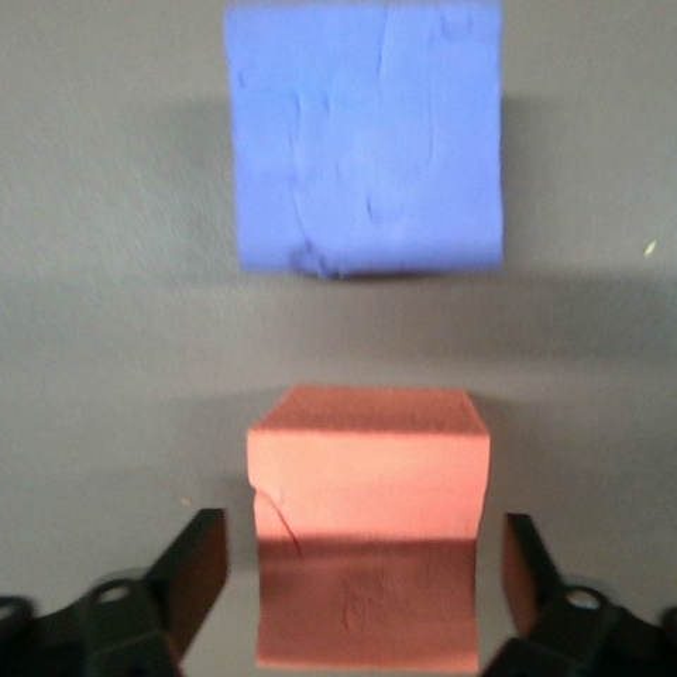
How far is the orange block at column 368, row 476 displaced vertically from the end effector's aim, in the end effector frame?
up by 3 centimeters

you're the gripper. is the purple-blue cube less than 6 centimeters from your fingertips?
no

